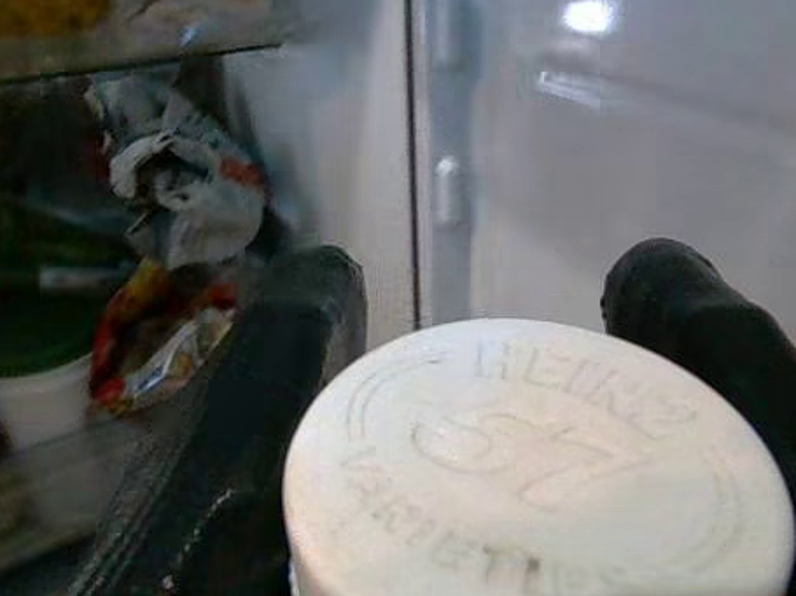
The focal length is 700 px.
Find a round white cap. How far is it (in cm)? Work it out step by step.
Position in the image: (511, 488)
Edge pixels: (286, 489), (784, 489)
Size in the image = 784 − 286 = 498 px
Physical size ≈ 4.0 cm
Depth = focal length × physical size / size in the image = 700 × 4.0 / 498 = 5.6 cm
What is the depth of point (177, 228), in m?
0.534
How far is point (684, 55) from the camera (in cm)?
22.6
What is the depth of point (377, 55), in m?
0.405
